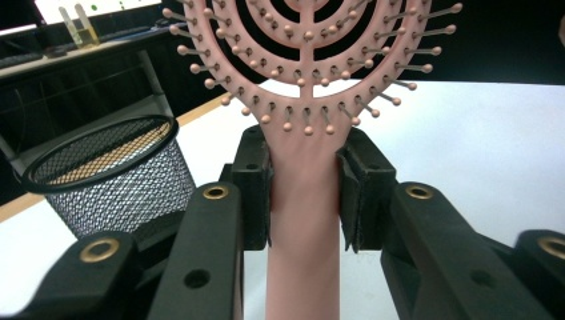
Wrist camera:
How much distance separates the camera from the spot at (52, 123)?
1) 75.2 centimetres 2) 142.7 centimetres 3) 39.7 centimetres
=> 2
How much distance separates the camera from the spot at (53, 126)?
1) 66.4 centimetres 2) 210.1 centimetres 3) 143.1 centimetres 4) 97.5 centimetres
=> 3
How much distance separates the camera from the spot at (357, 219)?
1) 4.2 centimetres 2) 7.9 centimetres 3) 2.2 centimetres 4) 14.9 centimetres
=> 2
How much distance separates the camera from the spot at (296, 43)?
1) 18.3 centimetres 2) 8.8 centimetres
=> 2
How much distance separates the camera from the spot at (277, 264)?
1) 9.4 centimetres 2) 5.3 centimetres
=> 1
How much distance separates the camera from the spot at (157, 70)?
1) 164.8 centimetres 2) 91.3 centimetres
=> 1
